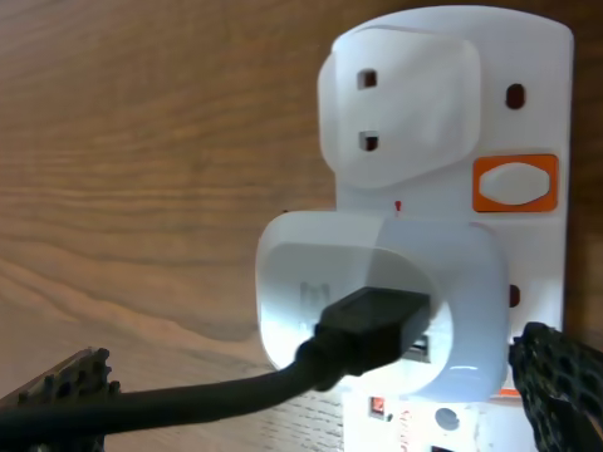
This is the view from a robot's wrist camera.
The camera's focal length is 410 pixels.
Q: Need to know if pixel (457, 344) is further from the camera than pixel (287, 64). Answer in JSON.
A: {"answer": false}
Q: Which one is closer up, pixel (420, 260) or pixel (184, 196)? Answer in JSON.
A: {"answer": "pixel (420, 260)"}
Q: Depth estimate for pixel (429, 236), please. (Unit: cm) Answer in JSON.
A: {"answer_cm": 9.7}
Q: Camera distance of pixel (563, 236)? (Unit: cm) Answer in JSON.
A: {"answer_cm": 11.2}
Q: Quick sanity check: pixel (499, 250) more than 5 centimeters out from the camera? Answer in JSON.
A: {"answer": true}
